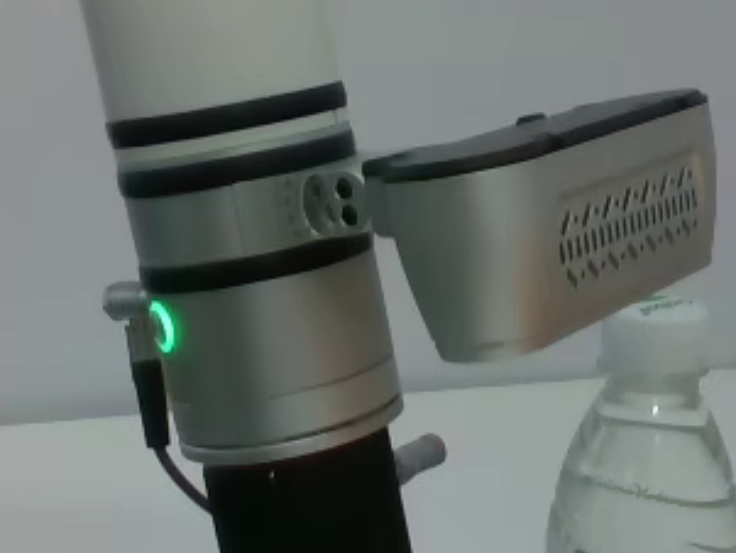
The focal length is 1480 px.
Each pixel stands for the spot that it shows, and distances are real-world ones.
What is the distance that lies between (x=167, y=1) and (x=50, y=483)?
0.508 m

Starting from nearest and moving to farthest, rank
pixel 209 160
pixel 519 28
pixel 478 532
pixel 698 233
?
pixel 209 160, pixel 698 233, pixel 478 532, pixel 519 28

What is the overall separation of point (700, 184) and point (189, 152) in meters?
0.134

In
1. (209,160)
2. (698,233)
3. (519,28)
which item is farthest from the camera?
(519,28)

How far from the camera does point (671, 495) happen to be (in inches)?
17.12

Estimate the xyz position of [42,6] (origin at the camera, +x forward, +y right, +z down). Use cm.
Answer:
(84.3, -18.1, -15.1)

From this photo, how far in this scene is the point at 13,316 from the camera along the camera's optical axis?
0.881m

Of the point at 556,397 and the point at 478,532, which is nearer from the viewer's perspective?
the point at 478,532

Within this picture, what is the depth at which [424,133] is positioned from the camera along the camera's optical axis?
912 millimetres

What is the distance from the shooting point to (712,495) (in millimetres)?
439

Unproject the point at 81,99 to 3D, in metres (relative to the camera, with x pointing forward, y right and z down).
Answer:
(0.860, -0.163, -0.101)

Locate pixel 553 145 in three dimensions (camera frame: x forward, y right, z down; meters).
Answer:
(0.336, 0.042, -0.030)

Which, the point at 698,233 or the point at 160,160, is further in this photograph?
the point at 698,233

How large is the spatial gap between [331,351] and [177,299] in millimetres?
37

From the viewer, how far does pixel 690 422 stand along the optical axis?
17.24 inches

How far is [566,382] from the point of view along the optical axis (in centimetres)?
96.5

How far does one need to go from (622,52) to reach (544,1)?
0.062 meters

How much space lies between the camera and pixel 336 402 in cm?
34.2

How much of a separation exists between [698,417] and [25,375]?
1.780ft

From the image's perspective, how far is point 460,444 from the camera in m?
0.851

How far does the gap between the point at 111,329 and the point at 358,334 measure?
570mm

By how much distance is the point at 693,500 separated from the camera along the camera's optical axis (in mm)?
436

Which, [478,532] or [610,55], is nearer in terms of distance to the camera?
[478,532]
